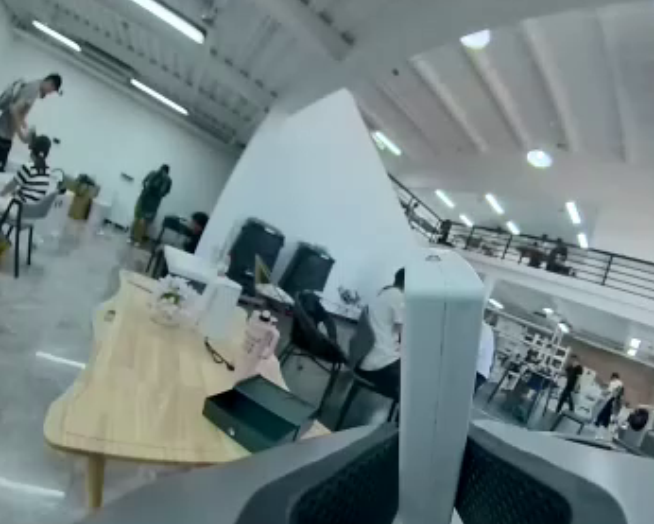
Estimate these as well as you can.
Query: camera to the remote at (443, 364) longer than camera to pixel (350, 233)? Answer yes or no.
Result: No
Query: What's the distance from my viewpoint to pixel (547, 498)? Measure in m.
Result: 0.043 metres
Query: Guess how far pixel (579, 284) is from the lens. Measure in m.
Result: 4.273 metres
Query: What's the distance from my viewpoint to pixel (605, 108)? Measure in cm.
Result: 345.0 centimetres
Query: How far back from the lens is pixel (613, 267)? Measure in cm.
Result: 386.8 centimetres
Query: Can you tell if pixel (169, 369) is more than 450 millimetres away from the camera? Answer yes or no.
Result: Yes
